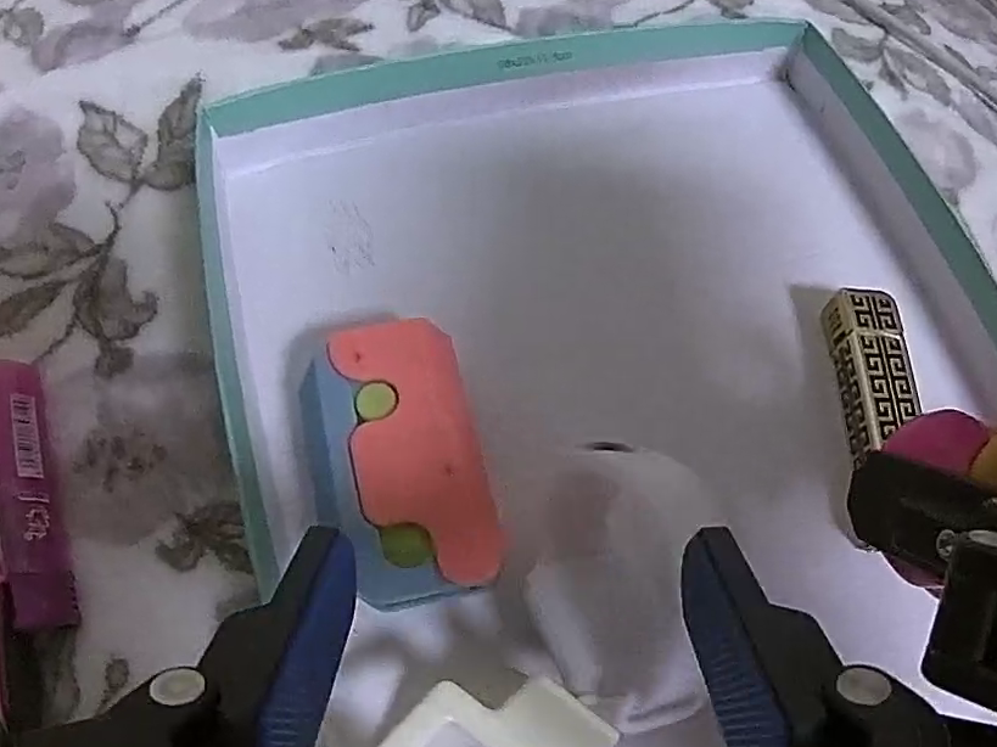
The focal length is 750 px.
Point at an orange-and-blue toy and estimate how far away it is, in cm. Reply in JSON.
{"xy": [397, 470], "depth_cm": 17.2}
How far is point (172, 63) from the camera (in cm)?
25.1
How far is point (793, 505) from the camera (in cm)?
19.7
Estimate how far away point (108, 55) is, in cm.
26.1
